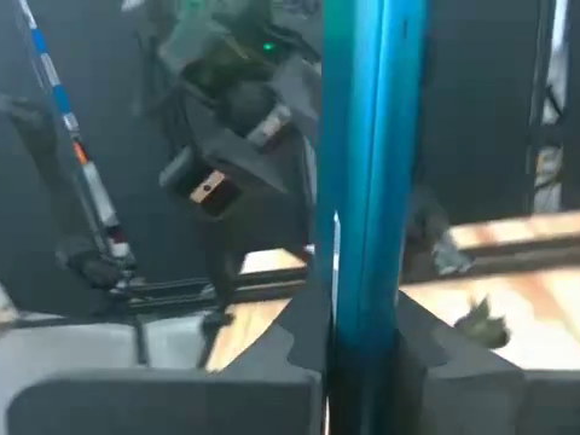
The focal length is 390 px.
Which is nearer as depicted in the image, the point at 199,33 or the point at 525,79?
the point at 199,33

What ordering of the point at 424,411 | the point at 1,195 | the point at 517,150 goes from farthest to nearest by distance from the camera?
the point at 1,195 → the point at 517,150 → the point at 424,411

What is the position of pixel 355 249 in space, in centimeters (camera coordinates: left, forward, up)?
(-1.2, 7.0, -0.6)

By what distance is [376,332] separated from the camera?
0.231 feet

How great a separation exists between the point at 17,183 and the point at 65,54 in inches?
28.91

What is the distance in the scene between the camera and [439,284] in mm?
687

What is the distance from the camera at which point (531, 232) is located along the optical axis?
76.5 centimetres

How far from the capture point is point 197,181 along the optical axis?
0.294 metres

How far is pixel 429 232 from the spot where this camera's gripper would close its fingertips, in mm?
570

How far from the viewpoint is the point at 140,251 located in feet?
5.143

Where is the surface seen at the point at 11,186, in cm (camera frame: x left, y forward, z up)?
(116.9, 168.6, 12.9)

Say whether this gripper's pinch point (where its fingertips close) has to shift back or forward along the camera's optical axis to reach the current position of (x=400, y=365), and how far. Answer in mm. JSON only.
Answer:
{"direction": "back", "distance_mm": 43}

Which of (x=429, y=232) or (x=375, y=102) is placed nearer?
(x=375, y=102)

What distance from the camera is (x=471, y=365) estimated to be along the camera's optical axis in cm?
5.7

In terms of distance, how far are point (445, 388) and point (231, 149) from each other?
10.03 inches

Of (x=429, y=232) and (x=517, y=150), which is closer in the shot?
(x=429, y=232)

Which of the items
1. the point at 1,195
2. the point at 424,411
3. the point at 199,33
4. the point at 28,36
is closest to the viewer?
the point at 424,411

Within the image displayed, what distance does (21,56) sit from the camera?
1167mm

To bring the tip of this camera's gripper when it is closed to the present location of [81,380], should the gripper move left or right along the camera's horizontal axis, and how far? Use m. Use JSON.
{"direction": "left", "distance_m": 0.034}

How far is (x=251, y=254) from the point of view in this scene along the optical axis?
0.891 m

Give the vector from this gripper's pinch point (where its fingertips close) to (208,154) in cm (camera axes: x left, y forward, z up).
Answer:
(7.3, 17.8, 6.5)

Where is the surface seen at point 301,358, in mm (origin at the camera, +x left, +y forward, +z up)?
(-2, 61, -22)

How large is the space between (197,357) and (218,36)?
525 millimetres

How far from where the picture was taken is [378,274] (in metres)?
0.069

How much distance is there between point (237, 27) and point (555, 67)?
1.404 metres

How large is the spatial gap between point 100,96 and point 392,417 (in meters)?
1.412

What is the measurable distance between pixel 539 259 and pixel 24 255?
2070 millimetres
